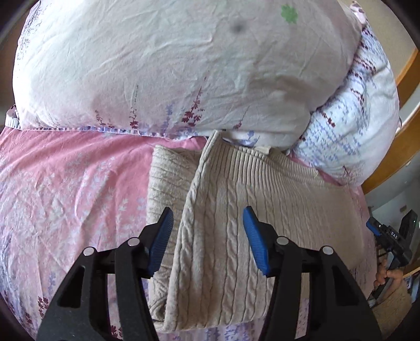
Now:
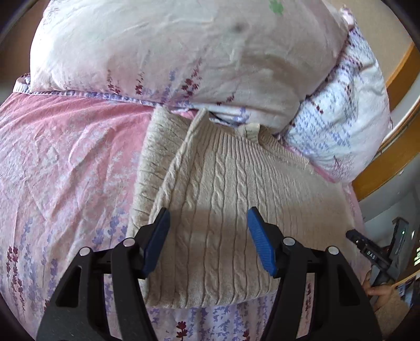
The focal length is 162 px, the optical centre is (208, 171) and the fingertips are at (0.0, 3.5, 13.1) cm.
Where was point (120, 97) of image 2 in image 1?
[116, 129]
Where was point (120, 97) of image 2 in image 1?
[116, 130]
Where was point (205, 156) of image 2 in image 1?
[217, 185]
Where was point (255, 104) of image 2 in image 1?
[263, 128]
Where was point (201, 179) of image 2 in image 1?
[215, 210]
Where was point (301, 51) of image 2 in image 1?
[315, 65]
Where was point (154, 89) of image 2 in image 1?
[151, 123]
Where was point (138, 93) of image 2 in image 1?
[135, 128]
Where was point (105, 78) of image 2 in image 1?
[94, 118]
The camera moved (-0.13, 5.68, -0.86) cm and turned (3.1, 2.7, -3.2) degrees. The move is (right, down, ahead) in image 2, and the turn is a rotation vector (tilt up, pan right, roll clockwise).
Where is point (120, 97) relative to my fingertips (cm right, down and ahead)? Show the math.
In image 1: (116, 129)
Lens distortion: too large to triangulate
Estimated depth ≈ 19.9 cm
Right of the camera ≈ -13.4 cm
Down from the camera ≈ -11.3 cm
From the fingertips = (right, down, depth) − fingertips = (-13.4, -11.3, 19.9) − (0.0, 3.5, 13.1) = (-13.4, -14.8, 6.8) cm
Between the fingers? no
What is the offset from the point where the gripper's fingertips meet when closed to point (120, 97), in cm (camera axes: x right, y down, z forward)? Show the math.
In image 1: (116, 130)
Lens distortion: too large to triangulate
Estimated depth ≈ 19.9 cm
Right of the camera ≈ -13.4 cm
Down from the camera ≈ -11.2 cm
From the fingertips = (right, down, depth) − fingertips = (-13.4, -11.2, 19.9) − (0.0, 3.5, 13.1) = (-13.4, -14.7, 6.8) cm
Between the fingers? no
